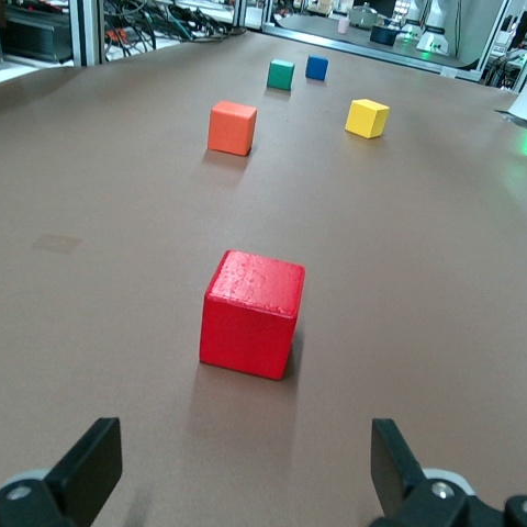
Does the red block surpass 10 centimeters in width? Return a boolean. False
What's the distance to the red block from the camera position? Approximately 22.2 centimeters.
